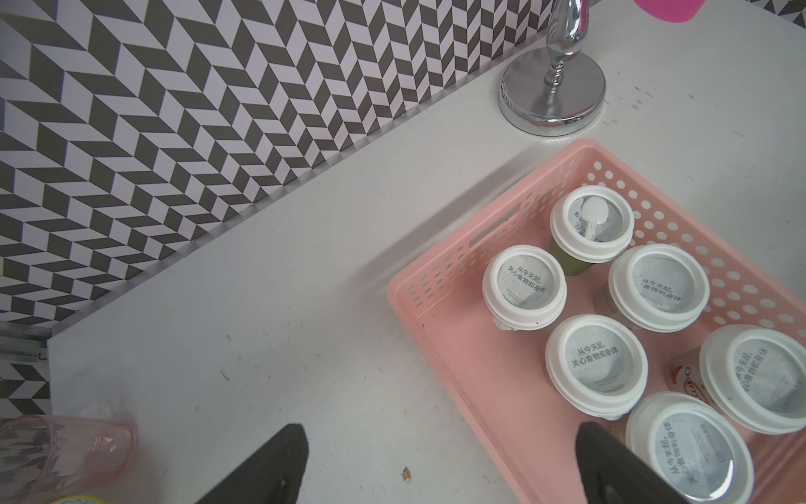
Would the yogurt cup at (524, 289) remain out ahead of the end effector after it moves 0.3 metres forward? No
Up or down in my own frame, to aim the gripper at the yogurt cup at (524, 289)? The gripper should go down.
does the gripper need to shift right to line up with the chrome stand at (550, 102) Yes
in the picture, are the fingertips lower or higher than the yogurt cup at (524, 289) In the picture, the fingertips appear lower than the yogurt cup at (524, 289).
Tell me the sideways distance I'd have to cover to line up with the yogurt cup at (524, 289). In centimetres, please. Maybe 8.9 centimetres right.
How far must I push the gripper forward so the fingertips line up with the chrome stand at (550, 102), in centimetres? Still 39.1 centimetres.
